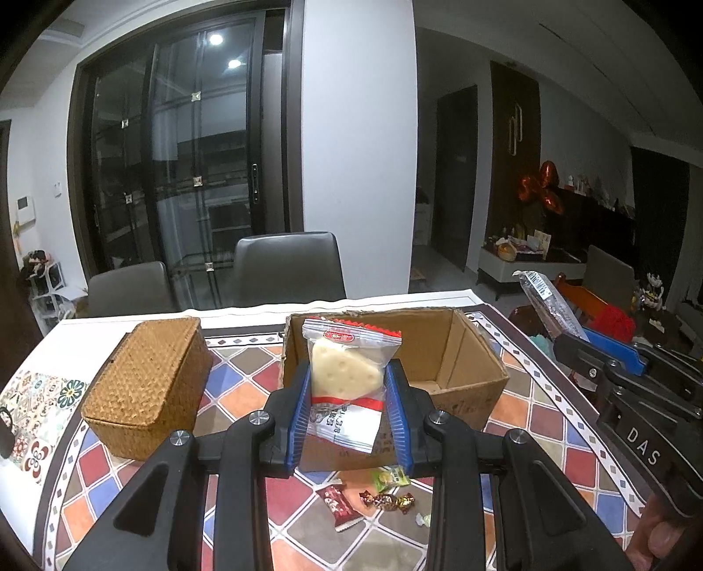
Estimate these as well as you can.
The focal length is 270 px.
Q: Let me know the depth of the open cardboard box at 478,355. Round it. Use a full sentence.
A: The open cardboard box at 478,355 is at a depth of 30 centimeters.
Q: Compare the depth of the lidded woven basket at 149,387 and the surface at 516,139. Which is farther? Use a full sentence.
A: Comparing the surface at 516,139 and the lidded woven basket at 149,387, the more distant object is the surface at 516,139.
Q: Need the closer of the pale cheese-shaped cake at 345,371 and the surface at 270,105 to the camera. Use a full sentence.
A: In the comparison between the pale cheese-shaped cake at 345,371 and the surface at 270,105, the closer to the camera is the pale cheese-shaped cake at 345,371.
Q: Checking: how far is the pale cheese-shaped cake at 345,371 from the open cardboard box at 478,355? Round it. Use a full sentence.
A: A string stretched from the pale cheese-shaped cake at 345,371 to the open cardboard box at 478,355 would measure 26 centimeters.
Q: Give me the depth of the surface at 271,217. Round it. Use a full sentence.
A: The surface at 271,217 appears at a camera distance of 140 centimeters.
Q: Tell me how far into the scene the surface at 170,156 sits, measured from the camera. Round it. Use a full sentence.
A: Measured from the camera, the surface at 170,156 is 112 centimeters away.
Q: Give the 3D distance separating the lidded woven basket at 149,387 and the surface at 271,217. Round it. Use a full sentence.
A: A string stretched from the lidded woven basket at 149,387 to the surface at 271,217 would measure 126 centimeters.
Q: Estimate depth: the surface at 173,427. Round it. Use a full sentence.
A: From the viewpoint of this photo, the surface at 173,427 is 28 centimeters away.
